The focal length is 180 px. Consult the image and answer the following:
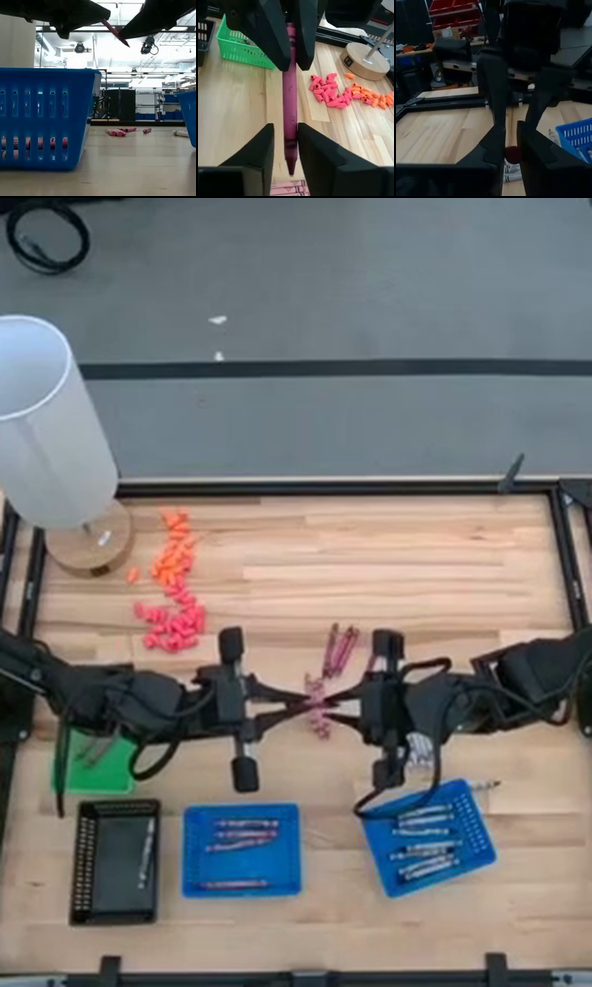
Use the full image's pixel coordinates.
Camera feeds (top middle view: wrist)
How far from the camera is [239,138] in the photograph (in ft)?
0.91

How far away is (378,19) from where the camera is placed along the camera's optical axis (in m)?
3.54

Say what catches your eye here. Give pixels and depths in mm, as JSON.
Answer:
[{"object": "magenta crayon", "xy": [288, 114], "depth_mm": 100}]

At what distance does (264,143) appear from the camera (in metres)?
0.07

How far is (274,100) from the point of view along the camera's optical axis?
0.36 m

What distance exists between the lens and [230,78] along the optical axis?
1.155 feet

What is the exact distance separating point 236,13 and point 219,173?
0.12 meters

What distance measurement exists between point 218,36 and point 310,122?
0.26 meters

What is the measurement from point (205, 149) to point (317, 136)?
0.22 meters

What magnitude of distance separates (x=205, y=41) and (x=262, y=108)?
0.718ft

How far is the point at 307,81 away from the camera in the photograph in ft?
1.43

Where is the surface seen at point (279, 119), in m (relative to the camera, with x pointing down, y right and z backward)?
(0.041, -0.032, -0.333)

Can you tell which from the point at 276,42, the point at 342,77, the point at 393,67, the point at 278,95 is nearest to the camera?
the point at 276,42

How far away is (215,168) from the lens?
0.03 meters

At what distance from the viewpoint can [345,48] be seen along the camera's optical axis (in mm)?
552

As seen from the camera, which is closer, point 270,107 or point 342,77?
point 270,107

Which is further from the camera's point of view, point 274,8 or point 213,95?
point 213,95

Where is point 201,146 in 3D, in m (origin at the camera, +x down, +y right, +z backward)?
(0.072, -0.142, -0.246)
